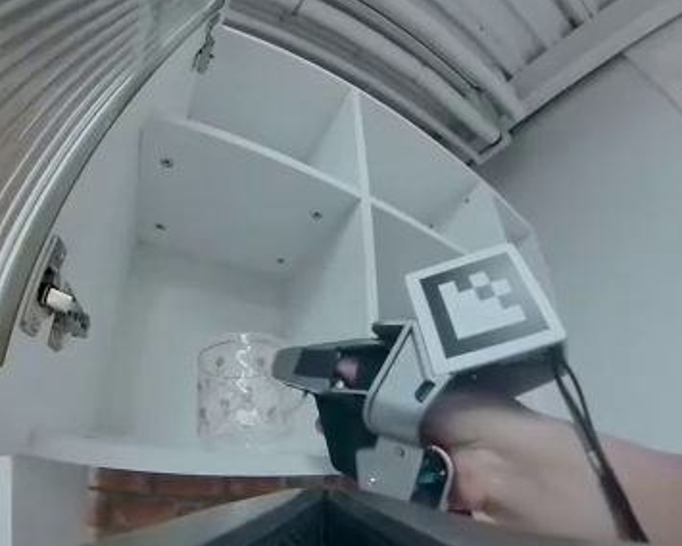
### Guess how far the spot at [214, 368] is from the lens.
~9.0 inches

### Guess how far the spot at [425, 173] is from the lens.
~28.5 inches

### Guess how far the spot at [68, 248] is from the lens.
~6.3 inches

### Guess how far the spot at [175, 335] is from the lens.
~15.7 inches

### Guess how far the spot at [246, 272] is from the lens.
~20.3 inches

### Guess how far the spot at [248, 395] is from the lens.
~8.3 inches

